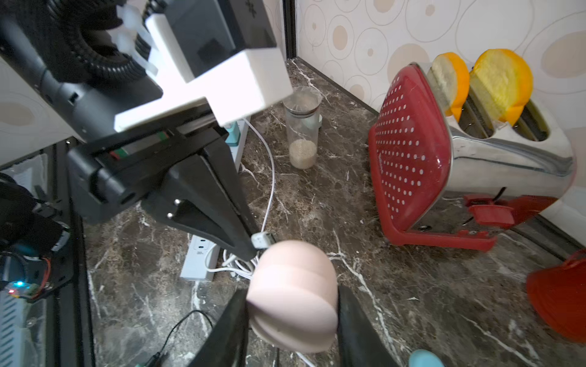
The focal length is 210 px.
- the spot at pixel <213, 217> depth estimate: 134 millimeters.
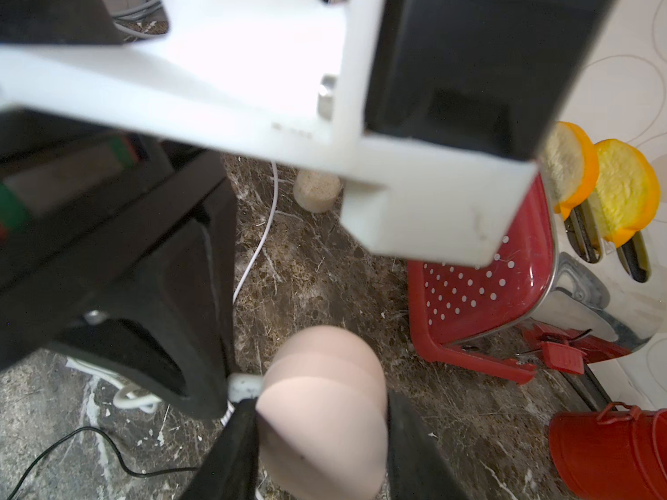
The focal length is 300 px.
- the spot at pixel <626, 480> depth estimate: 333 millimeters.
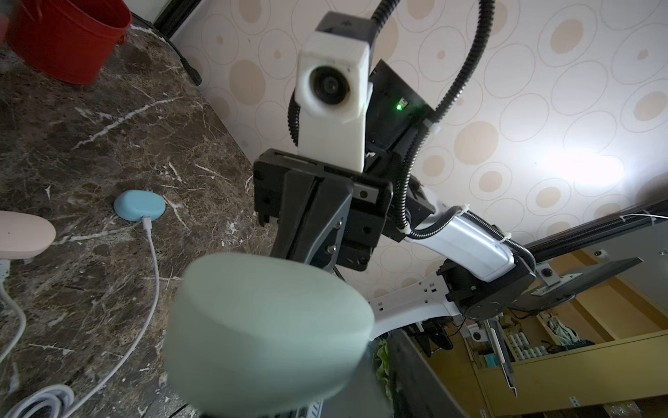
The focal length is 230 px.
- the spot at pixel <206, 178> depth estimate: 501 millimeters.
